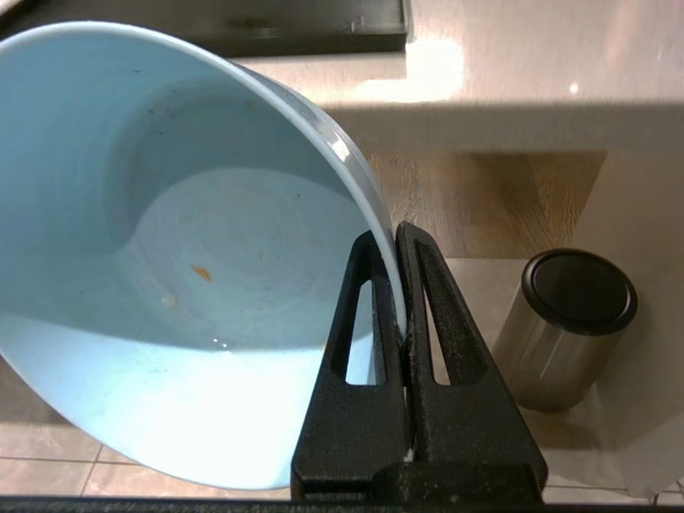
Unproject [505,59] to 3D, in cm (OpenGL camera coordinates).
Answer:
(12.3, 14.7, -34.0)

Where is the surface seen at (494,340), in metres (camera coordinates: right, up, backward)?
(0.380, -0.209, -1.133)

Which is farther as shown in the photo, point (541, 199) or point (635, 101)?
point (541, 199)

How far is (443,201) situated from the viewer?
151.0cm

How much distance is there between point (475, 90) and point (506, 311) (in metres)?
0.97

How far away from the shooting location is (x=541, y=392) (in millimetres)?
947

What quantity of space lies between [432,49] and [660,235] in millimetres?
655

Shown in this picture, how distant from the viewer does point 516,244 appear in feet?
4.45

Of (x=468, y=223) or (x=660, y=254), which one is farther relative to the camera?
(x=468, y=223)

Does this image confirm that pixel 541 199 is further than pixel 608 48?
Yes

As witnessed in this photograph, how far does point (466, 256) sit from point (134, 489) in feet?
3.29

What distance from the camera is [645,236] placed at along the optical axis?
82.6 cm

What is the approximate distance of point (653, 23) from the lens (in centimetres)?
36.6

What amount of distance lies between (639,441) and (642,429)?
0.03m

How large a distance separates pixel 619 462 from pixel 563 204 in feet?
2.70

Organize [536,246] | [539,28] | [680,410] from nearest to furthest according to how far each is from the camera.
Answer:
[539,28], [680,410], [536,246]

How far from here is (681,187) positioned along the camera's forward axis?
72.4 centimetres

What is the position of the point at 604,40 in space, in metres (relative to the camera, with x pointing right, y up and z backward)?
(0.205, 0.168, -0.351)

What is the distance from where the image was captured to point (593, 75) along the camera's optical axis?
0.32m

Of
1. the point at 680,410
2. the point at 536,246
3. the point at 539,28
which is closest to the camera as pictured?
the point at 539,28

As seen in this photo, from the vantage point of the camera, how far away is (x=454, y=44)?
36.0 centimetres

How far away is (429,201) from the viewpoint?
1.51 m

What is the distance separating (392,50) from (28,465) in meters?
1.15
